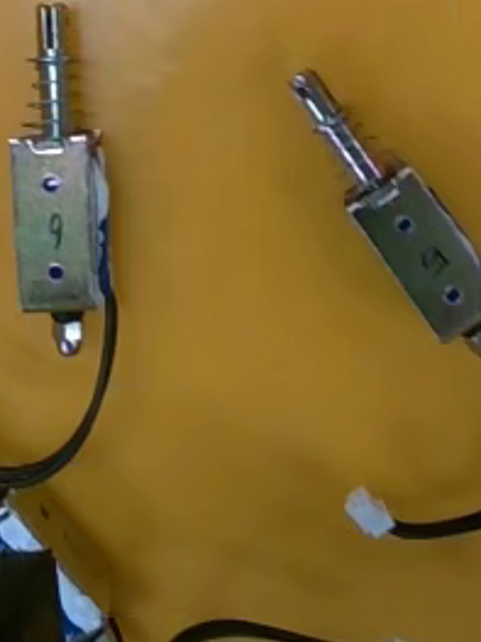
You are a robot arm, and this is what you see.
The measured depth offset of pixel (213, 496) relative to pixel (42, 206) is 2.9 centimeters.
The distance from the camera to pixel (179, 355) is 18.9 centimeters.
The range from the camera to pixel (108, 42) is 17.1 centimeters.
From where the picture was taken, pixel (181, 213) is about 18.1 centimeters away.
